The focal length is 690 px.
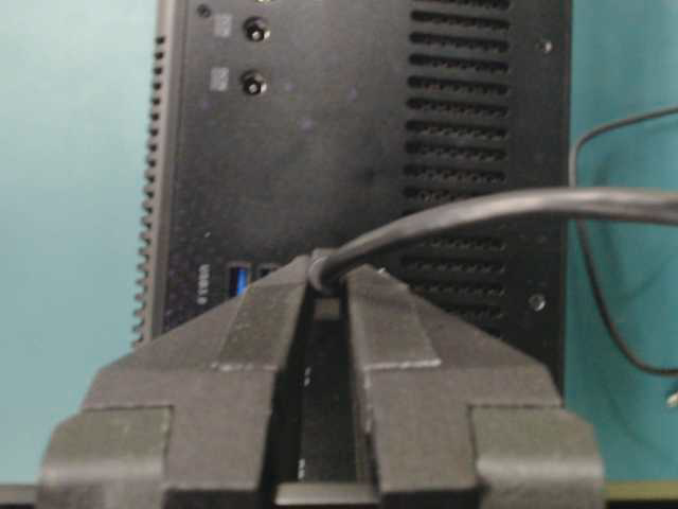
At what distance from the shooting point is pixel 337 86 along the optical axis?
19.9 cm

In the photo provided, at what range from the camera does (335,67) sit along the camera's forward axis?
199 mm

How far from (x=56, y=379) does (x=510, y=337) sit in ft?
0.861

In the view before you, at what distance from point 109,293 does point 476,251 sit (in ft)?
0.777

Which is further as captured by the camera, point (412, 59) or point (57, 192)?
point (57, 192)

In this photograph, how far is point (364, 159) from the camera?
0.199 m

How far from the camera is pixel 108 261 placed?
1.226ft

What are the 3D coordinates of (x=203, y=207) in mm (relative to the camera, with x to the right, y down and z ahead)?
(-36, -16, 192)

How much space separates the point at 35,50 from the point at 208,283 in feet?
0.836

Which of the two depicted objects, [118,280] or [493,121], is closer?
[493,121]

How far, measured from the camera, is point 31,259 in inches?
14.62

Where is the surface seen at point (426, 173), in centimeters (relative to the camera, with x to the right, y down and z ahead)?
(2.7, -2.7, 20.2)

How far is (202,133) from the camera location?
19.3cm

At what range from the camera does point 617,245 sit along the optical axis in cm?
41.4

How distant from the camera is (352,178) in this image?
198 millimetres

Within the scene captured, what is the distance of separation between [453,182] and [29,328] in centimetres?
26.6

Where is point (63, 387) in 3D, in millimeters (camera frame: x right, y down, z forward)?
(-145, 65, 368)

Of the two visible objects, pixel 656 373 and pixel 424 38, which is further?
pixel 656 373

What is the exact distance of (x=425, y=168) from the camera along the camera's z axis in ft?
0.662

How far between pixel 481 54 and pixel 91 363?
26.5 cm

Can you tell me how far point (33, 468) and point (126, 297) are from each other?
101 millimetres
